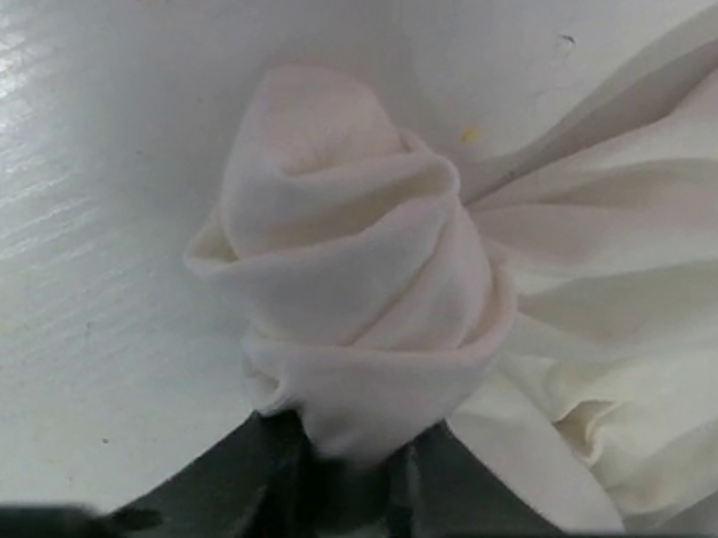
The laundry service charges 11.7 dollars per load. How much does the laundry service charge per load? It charges 11.7 dollars per load.
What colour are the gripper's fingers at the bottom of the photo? The gripper's fingers are very dark, close to black.
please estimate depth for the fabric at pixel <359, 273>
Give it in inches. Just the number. 4.4
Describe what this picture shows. A dark gripper pinches a bunched-up piece of white cloth over a pale, shiny surface with a few small specks on it.
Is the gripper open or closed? The gripper is closed on a bunched part of the cloth.
